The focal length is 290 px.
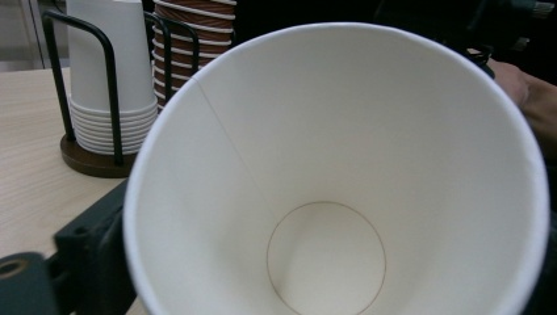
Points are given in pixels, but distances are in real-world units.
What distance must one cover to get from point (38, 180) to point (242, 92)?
247 millimetres

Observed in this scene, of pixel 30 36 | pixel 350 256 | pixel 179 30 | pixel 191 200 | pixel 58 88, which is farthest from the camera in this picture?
pixel 30 36

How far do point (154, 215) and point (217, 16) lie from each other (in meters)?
0.281

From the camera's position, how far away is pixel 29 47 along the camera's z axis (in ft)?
4.389

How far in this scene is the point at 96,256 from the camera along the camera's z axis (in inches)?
2.36

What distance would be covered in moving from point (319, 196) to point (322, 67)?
63 mm

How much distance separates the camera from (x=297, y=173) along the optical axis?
0.403 ft

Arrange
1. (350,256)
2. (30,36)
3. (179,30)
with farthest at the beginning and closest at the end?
1. (30,36)
2. (179,30)
3. (350,256)

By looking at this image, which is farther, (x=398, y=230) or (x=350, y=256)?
(x=350, y=256)

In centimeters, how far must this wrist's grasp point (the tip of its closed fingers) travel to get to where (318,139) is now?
1.6

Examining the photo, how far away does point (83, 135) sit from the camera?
26.1 cm

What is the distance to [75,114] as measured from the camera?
0.840 ft

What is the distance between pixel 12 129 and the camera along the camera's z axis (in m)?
0.295

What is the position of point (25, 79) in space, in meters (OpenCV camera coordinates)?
(-0.363, -0.113, 0.405)

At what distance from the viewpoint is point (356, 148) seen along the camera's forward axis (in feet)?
0.350

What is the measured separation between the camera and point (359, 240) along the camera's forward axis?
123 millimetres

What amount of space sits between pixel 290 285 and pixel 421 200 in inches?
2.62

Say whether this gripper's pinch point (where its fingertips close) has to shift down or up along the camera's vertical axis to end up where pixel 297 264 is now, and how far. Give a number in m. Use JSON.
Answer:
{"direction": "down", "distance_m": 0.040}

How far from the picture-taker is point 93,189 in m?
0.243

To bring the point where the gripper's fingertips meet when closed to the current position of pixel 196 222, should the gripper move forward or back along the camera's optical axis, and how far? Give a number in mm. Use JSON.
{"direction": "back", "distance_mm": 29}

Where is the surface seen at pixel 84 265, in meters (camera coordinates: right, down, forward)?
(-0.041, 0.023, 0.060)

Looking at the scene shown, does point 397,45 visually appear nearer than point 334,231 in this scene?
Yes

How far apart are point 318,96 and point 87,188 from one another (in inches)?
9.28

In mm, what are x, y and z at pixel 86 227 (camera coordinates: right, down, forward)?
(-42, 15, 62)

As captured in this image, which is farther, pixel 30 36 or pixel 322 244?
pixel 30 36

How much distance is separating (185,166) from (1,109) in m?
0.381

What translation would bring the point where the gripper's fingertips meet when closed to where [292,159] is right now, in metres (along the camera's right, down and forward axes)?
(-0.004, -0.007, 0.003)
